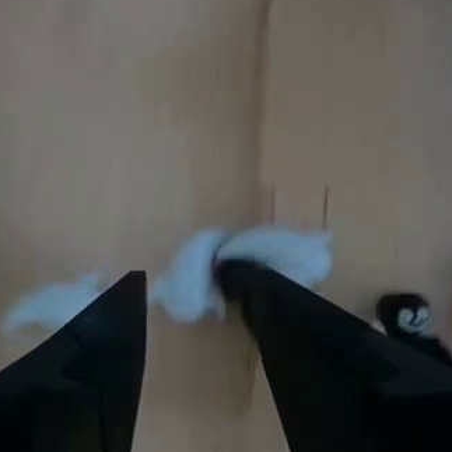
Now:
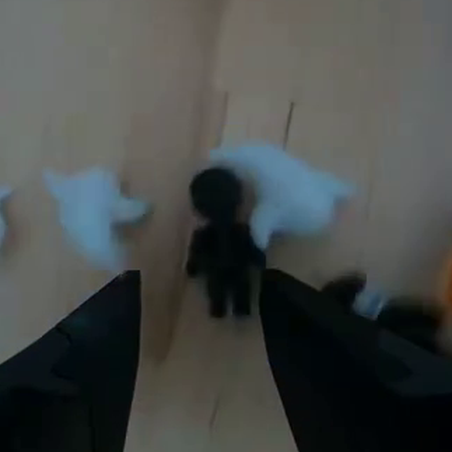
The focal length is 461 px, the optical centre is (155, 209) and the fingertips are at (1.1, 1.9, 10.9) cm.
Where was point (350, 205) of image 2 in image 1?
[380, 263]
